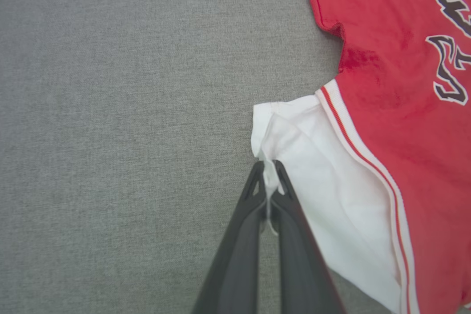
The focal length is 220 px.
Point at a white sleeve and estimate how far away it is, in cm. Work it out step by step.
Location: (340, 196)
Opposite edges: (273, 102), (400, 292)
Size in pixels = √((400 - 273)² + (292 - 102)²) = 229 px
Actual size ≈ 14.6 cm
Distance from the camera = focal length × actual size / size in pixels = 220 × 14.6 / 229 = 14.0 cm
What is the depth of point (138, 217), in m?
0.134
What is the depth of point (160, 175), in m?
0.141
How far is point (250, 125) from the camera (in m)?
0.153
